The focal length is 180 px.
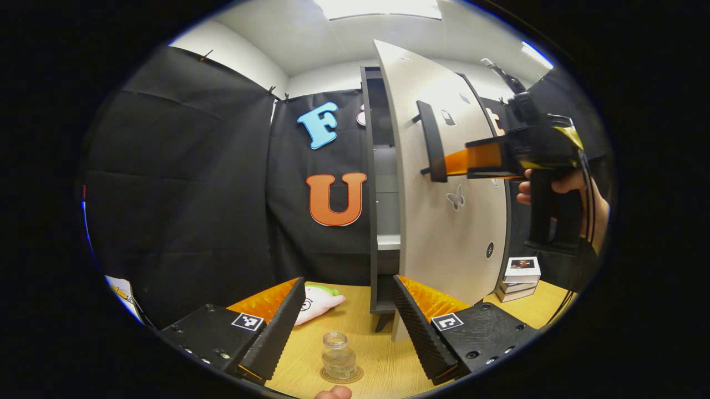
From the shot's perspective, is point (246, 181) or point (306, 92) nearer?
point (246, 181)

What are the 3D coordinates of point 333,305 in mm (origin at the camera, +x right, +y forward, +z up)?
(-70, 494, -397)

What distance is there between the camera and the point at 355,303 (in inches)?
23.42

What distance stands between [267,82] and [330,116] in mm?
1119

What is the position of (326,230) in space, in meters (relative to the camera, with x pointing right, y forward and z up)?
(-0.134, 0.844, -0.166)

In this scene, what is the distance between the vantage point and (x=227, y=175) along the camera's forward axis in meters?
0.66

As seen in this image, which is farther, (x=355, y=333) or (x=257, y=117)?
(x=257, y=117)

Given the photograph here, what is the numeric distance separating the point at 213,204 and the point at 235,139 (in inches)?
14.79

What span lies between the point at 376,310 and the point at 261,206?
75.9cm

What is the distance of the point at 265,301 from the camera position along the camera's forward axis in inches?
3.58

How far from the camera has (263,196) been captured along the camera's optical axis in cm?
84.2

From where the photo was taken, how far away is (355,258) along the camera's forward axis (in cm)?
80.5

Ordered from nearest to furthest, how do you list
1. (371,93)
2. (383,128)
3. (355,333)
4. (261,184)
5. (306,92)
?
(355,333) < (371,93) < (383,128) < (261,184) < (306,92)

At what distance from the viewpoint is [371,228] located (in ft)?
1.26

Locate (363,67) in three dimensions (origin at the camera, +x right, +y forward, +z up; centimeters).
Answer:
(3.0, 43.8, 50.5)

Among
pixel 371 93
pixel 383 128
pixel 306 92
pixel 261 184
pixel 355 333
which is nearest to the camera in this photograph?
pixel 355 333

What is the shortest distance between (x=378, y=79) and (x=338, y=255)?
85.2 cm

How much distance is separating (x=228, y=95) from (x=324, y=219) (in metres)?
0.92

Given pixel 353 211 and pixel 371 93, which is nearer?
pixel 371 93

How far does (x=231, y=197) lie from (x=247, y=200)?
9.6 cm

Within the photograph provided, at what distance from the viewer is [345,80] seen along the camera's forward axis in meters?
1.40

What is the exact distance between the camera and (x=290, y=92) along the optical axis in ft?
5.03

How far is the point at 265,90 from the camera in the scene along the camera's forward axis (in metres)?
0.82
